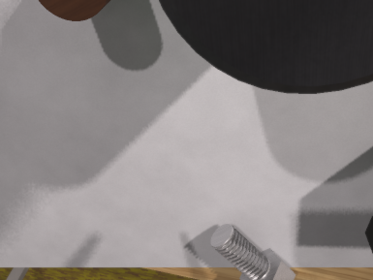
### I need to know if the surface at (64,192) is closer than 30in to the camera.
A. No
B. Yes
B

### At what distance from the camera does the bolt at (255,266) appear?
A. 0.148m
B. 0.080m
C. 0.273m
C

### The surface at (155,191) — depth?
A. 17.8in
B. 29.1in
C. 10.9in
C

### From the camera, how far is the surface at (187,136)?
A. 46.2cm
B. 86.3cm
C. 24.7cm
C

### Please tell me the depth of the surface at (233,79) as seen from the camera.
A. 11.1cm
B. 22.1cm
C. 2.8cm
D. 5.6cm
B

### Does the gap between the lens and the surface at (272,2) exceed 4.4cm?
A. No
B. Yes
B

